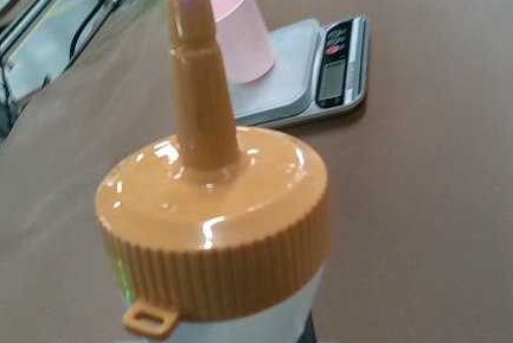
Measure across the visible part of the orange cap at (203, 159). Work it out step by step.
Physical size ≈ 5.3 cm
Opposite edges: (169, 24), (242, 314)
Apparent size = √((242 - 169)² + (314 - 24)²) = 299 px
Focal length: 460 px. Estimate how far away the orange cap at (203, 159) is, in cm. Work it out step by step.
Distance from the camera = focal length × physical size / apparent size = 460 × 5.3 / 299 = 8.2 cm
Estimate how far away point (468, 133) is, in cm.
36.7
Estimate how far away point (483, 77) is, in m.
0.397
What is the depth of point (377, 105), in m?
0.435
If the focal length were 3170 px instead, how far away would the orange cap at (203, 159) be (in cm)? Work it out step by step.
Distance from the camera = focal length × physical size / apparent size = 3170 × 5.3 / 299 = 56.2 cm
